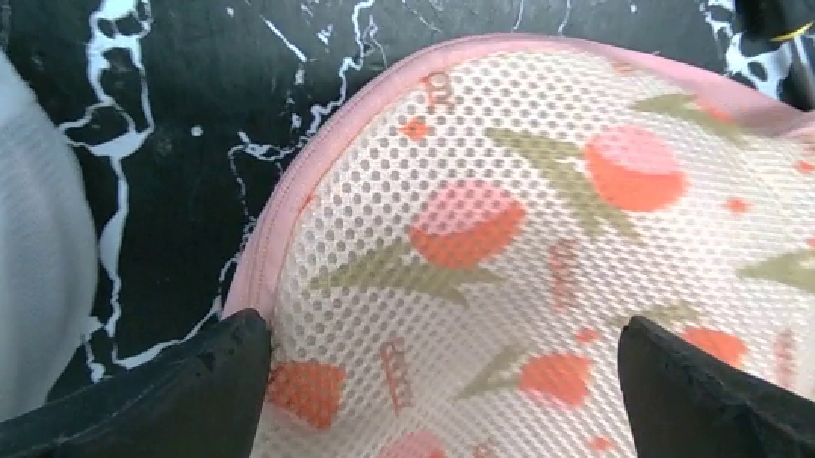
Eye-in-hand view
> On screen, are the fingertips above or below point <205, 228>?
Below.
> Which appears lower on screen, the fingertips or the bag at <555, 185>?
The fingertips.
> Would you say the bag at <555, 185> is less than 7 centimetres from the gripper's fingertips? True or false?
True.
